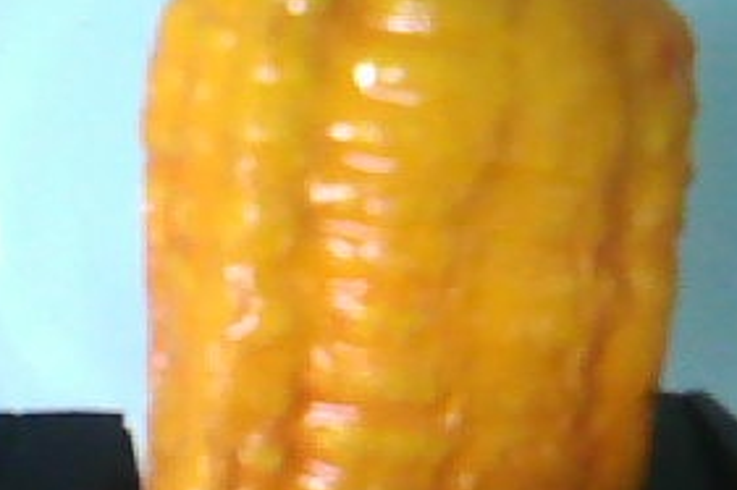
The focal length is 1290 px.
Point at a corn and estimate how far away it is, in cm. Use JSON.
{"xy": [420, 106], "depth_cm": 8.3}
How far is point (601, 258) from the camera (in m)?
0.088
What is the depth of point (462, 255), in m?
0.085
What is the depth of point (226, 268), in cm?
8.7
